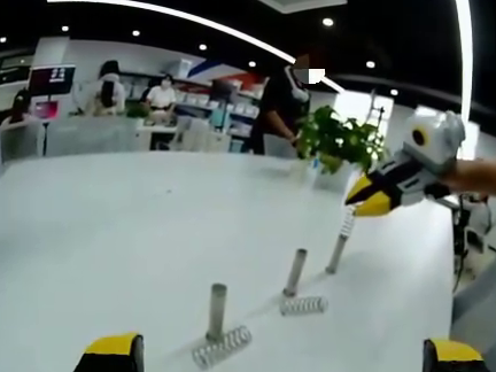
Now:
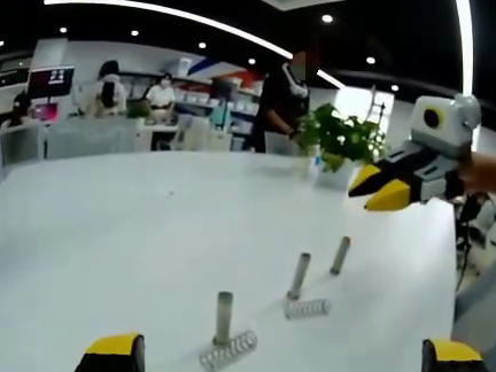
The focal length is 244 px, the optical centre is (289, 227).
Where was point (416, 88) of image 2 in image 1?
[415, 93]
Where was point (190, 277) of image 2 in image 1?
[185, 272]
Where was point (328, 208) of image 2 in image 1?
[326, 208]
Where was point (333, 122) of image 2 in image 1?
[332, 124]
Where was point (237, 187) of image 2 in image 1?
[234, 187]
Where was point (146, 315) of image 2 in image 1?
[141, 311]
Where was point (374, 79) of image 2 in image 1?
[374, 83]
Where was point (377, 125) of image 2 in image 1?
[376, 128]
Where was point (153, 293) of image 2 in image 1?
[147, 287]
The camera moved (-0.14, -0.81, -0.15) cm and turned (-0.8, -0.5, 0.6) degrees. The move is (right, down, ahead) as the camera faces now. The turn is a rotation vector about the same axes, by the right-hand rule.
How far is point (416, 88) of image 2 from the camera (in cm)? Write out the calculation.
Same point in image 1: (415, 93)
Lens distortion: too large to triangulate
Depth by eye ≈ 365.3 cm
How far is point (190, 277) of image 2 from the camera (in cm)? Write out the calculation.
Same point in image 1: (185, 272)
Lens distortion: too large to triangulate
Depth by eye ≈ 26.8 cm
